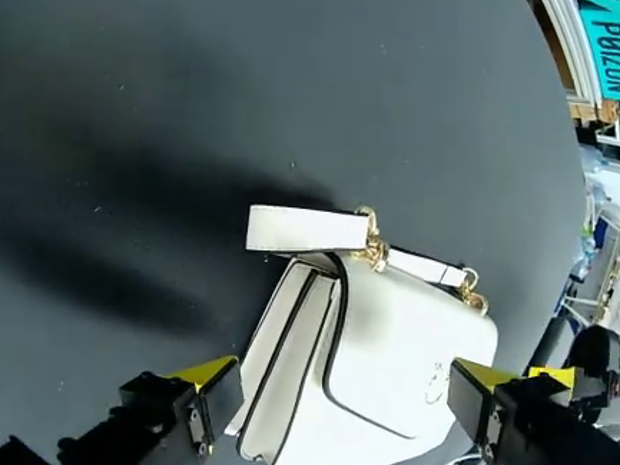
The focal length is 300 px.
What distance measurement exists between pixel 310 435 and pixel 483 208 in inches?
9.04

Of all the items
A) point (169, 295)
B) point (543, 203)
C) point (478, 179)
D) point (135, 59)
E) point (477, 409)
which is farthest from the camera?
point (543, 203)

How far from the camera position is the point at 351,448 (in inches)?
5.26

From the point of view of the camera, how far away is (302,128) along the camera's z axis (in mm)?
145

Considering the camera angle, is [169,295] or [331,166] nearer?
[169,295]

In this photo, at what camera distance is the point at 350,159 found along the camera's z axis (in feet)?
0.531

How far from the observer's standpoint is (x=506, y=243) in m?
0.280

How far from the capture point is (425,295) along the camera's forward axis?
15.4cm

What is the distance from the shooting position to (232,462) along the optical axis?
170mm

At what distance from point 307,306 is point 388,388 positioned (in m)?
0.058

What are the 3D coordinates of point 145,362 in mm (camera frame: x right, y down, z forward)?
(-87, 64, 129)

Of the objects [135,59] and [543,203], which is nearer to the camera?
[135,59]

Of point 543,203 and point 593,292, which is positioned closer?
point 543,203

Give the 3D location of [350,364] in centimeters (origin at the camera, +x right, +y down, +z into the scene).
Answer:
(1.6, 5.5, 11.7)

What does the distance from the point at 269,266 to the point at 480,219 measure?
0.194 metres

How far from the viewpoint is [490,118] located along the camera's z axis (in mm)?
217

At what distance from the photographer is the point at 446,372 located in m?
0.162

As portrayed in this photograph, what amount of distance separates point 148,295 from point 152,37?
0.117 m

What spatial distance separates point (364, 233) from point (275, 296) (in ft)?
0.186

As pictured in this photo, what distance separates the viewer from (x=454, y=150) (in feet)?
0.662

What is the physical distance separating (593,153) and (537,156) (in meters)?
3.400

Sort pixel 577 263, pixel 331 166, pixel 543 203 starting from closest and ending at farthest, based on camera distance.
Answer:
pixel 331 166
pixel 543 203
pixel 577 263

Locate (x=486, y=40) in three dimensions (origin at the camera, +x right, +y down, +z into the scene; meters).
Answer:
(0.147, -0.176, 0.195)
